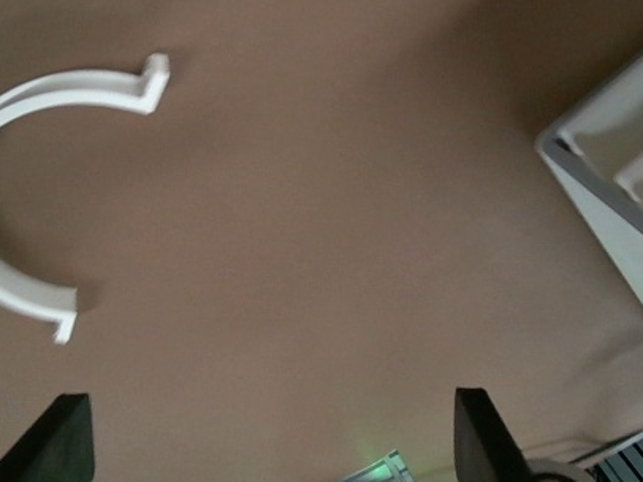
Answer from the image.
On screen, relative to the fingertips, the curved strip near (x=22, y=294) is higher.
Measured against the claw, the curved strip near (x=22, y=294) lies left.
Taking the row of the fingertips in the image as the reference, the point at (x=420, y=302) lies above it.
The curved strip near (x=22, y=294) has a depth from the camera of 377 mm.
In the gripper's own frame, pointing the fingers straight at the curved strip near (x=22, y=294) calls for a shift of 171 mm to the left and 33 mm down.
